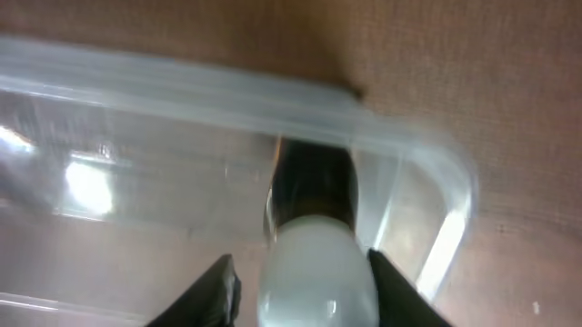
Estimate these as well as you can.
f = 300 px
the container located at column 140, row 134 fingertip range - 0.133 m
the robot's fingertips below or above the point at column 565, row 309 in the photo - above
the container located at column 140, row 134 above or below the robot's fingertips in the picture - above
